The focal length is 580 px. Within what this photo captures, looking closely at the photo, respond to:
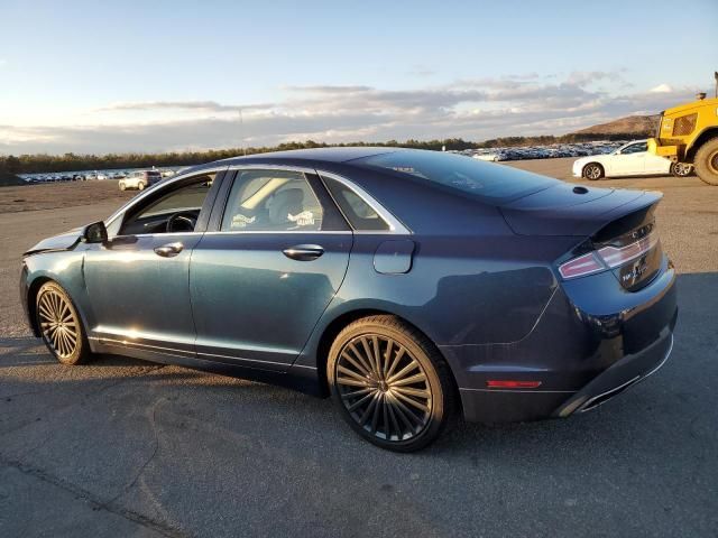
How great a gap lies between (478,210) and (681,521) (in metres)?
1.63

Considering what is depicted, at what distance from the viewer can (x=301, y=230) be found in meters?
3.42

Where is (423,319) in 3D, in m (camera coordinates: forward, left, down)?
(2.86, -0.32, 0.25)

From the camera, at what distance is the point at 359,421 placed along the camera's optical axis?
3.27 m

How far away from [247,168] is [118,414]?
73.0 inches

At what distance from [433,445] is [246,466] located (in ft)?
3.36

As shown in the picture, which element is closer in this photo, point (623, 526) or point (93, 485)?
point (623, 526)

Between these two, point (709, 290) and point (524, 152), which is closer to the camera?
point (709, 290)

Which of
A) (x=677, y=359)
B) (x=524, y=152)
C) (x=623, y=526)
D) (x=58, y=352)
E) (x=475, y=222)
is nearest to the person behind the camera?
(x=623, y=526)

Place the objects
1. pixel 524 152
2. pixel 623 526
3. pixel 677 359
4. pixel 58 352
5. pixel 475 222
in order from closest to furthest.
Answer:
pixel 623 526 → pixel 475 222 → pixel 677 359 → pixel 58 352 → pixel 524 152

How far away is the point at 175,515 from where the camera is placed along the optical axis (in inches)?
107

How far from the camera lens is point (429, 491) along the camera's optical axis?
278cm

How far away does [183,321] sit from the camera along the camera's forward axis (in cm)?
389

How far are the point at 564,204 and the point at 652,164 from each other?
18.9 m

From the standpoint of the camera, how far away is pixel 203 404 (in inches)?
155

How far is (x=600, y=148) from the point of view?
78.9m

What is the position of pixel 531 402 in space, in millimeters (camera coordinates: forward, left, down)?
(2758, -824, 641)

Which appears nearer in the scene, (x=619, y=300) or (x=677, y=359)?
(x=619, y=300)

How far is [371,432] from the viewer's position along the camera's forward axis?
10.6 ft

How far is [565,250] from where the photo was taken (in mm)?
2633

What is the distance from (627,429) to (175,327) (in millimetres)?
2888

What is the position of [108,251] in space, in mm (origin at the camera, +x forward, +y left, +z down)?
(4305, 1872, -130)

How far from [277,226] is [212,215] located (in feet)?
1.85
